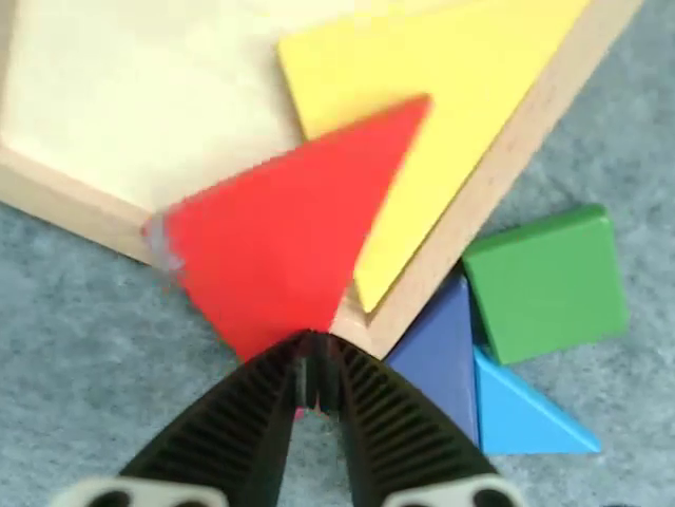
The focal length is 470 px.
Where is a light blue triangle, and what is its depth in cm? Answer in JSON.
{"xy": [517, 411], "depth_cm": 13.2}
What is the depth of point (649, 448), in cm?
14.7
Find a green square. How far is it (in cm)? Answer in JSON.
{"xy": [543, 280], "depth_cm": 11.5}
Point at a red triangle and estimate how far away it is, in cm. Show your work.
Position in the image: (286, 255)
Endpoints: (286, 154), (346, 285)
Size in pixels = sqrt((346 - 286)**2 + (285 - 154)**2) = 144 px
Real size ~ 3.4 cm
Distance from the camera = focal length * real size / size in pixels = 470 * 3.4 / 144 = 11.1 cm
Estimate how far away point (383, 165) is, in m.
0.10
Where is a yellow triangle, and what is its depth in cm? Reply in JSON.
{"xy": [442, 116], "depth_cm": 9.7}
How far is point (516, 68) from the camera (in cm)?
9.3
